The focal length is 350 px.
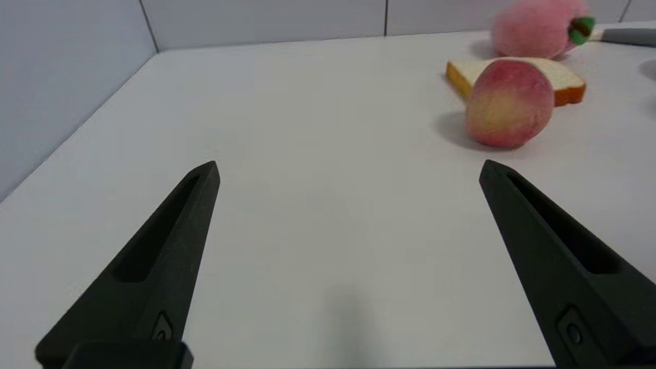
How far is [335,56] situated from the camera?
53.1 cm

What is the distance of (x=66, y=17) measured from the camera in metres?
0.389

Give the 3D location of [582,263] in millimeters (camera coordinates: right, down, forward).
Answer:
(60, 19, 81)

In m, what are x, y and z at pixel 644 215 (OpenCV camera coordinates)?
(0.232, 0.022, 0.251)

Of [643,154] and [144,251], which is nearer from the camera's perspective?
[144,251]

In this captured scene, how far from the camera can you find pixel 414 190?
285 mm

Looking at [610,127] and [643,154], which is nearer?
[643,154]

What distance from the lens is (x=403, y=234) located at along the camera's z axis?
9.80 inches

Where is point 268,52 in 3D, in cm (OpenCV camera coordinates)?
(-9.6, -21.3, 55.8)

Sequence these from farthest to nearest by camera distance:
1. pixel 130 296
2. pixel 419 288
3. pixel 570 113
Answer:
1. pixel 570 113
2. pixel 419 288
3. pixel 130 296

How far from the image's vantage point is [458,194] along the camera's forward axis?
10.96 inches

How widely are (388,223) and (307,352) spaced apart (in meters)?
0.110

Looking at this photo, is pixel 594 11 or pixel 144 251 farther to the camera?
pixel 594 11

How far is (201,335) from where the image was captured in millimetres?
198

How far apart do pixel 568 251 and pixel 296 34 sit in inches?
23.06

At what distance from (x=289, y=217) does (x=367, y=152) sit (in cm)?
10.8

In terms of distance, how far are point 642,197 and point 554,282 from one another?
0.264 meters

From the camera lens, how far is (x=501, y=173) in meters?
0.109

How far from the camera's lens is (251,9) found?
561 millimetres

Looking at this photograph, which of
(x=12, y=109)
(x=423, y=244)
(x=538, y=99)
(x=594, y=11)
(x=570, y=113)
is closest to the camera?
(x=423, y=244)

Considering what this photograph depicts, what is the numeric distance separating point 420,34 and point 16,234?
1.961 feet

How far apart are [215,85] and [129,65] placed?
15.1 cm

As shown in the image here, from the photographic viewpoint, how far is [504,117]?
29.4 centimetres
